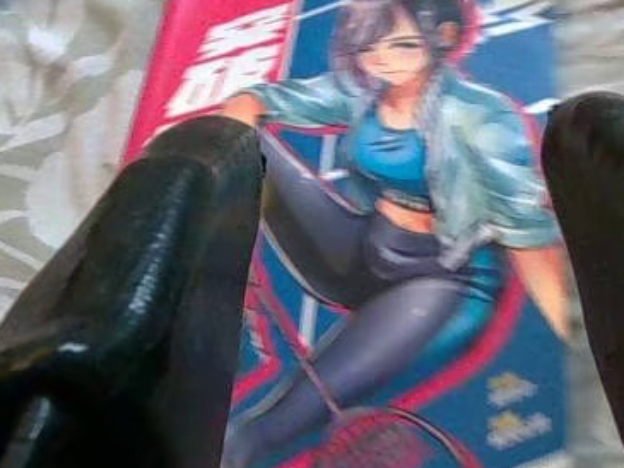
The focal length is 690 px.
In terms of distance to the camera, between the spot at (445, 190) and the spot at (76, 81) the larger belongs to the spot at (76, 81).
The book at (385, 217) has a depth from the camera of two hundred five millimetres.
Along the camera's viewing axis, the spot at (2, 279) is two hundred thirty-four millimetres out.
From the viewpoint of this photo, the spot at (202, 64) is two hundred forty-eight millimetres away.
The camera sees the spot at (465, 426) at a depth of one hundred seventy millimetres.
The estimated depth of the spot at (253, 361) from the camera is one hundred ninety-three millimetres.
The spot at (522, 419) has a depth from the camera of one hundred sixty-seven millimetres.
In the real scene, the spot at (76, 81) and the book at (385, 217) are separated by one hundred thirty-seven millimetres, point to point.
